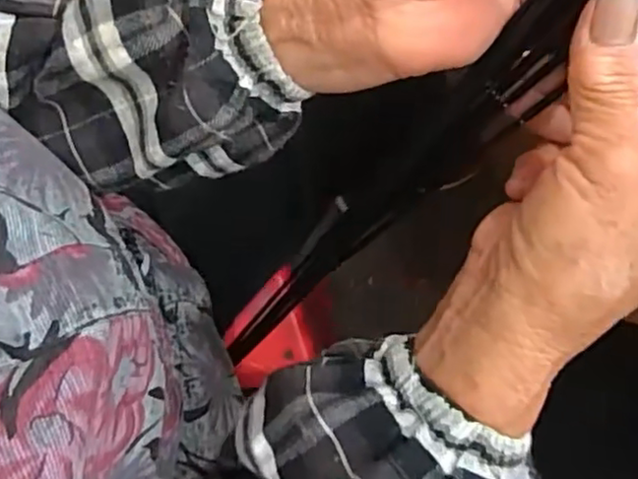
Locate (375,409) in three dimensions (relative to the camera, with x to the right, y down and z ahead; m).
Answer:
(0.019, 0.055, 0.223)

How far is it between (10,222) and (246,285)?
0.40 m

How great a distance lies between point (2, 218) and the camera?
210 mm

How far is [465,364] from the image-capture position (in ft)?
0.73

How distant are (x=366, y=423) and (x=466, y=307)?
51 mm

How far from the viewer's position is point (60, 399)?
0.653 ft

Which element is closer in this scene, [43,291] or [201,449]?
[43,291]

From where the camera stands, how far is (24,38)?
234 mm

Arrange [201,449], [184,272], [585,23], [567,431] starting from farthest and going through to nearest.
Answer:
1. [567,431]
2. [184,272]
3. [201,449]
4. [585,23]

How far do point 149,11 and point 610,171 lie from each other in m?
0.17

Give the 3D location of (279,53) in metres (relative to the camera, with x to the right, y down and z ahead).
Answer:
(-0.014, -0.068, 0.237)

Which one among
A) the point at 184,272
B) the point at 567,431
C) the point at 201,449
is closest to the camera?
the point at 201,449

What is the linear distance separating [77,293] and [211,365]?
0.17 metres

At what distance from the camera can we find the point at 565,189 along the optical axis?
19.9cm

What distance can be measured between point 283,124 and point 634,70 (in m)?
0.14

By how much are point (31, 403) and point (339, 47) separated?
5.81 inches

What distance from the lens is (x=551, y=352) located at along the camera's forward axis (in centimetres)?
21.2

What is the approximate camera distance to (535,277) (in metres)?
0.21

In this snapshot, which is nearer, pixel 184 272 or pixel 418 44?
pixel 418 44

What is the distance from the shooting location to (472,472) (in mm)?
215

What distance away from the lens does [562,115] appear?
24.6 centimetres

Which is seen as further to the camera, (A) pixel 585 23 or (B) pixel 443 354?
(B) pixel 443 354

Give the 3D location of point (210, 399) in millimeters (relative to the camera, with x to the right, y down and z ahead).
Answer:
(-56, 83, 360)
